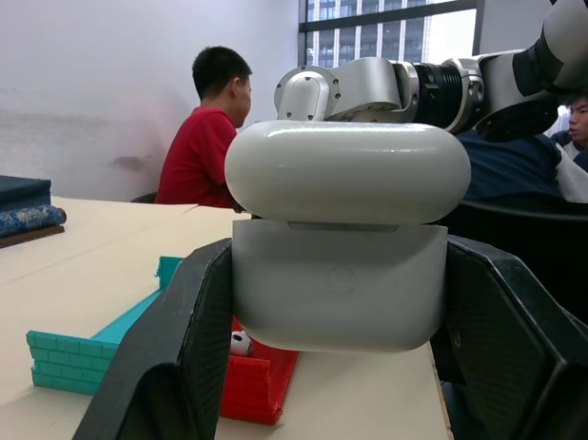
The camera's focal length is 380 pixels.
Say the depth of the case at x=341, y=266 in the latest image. The depth is 3.3 inches.
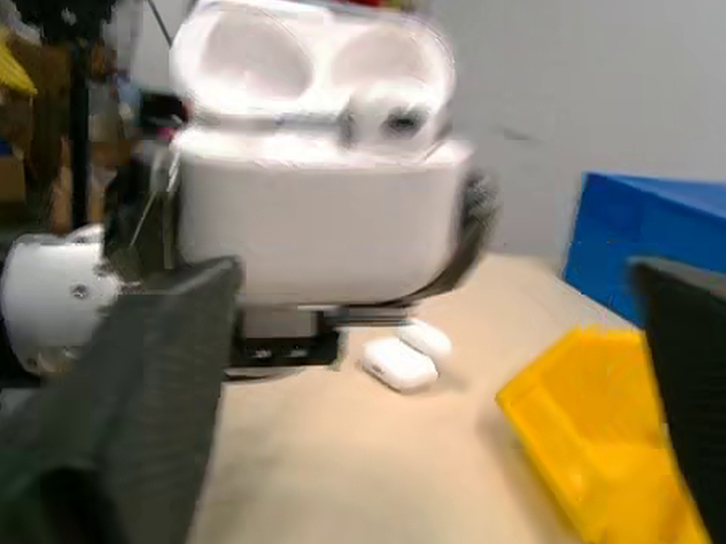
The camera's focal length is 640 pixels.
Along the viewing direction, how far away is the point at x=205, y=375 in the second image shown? The camera is 3.3 inches from the point at x=205, y=375 in the second image shown.
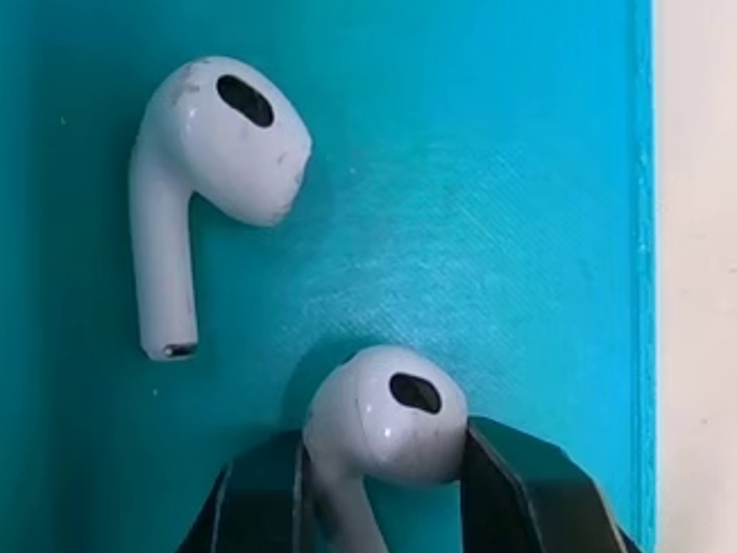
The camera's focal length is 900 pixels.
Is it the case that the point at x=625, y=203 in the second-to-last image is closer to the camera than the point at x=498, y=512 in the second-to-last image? no
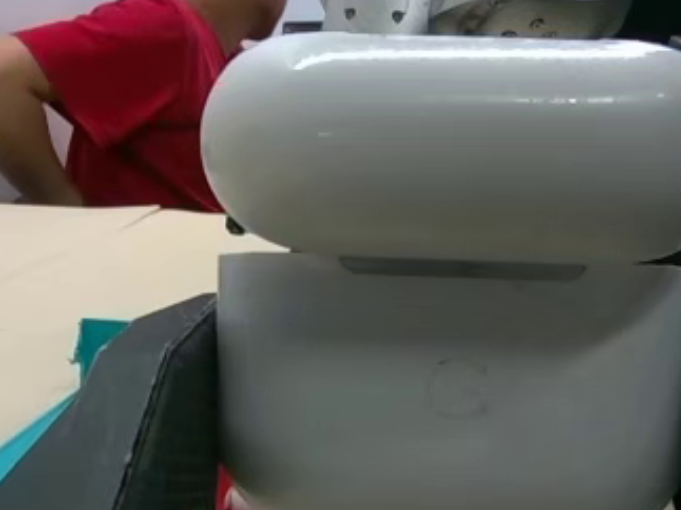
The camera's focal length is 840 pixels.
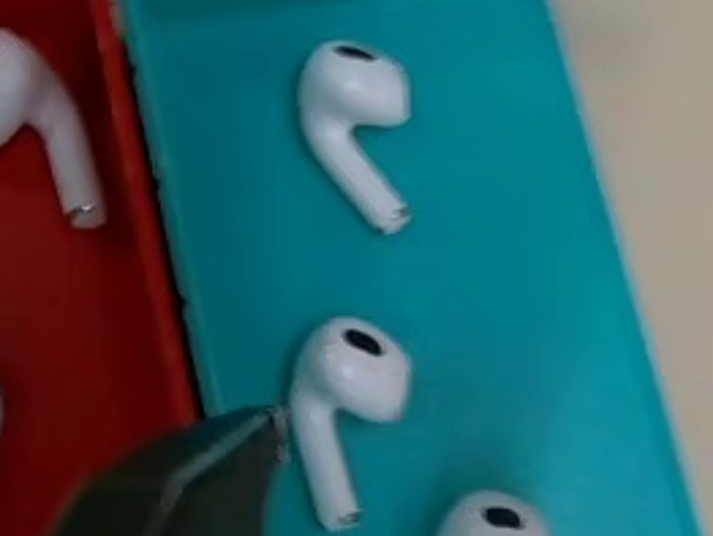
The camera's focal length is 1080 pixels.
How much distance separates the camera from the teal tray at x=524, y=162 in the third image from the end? I'd estimate 4.6 inches.
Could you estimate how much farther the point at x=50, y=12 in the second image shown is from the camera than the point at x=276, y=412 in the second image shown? Just about 28.3 inches.
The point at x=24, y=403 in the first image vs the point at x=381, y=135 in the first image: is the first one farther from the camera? yes
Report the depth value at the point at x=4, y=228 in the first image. Close to 20.4 inches.
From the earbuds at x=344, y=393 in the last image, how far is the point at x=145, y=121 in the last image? The distance is about 2.3 inches.
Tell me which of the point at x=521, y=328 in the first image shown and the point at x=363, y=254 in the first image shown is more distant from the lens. The point at x=363, y=254 in the first image shown is deeper.
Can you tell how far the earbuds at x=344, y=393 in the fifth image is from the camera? It's 7.6 inches away.
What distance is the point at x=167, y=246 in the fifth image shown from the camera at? Roughly 7.4 inches from the viewpoint.
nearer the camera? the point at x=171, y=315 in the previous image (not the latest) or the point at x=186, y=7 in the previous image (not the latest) Should be the point at x=171, y=315 in the previous image (not the latest).
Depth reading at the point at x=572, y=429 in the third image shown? The depth is 4.7 inches.
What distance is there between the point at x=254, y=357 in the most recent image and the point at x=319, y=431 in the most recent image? Straight line: 0.8 inches.
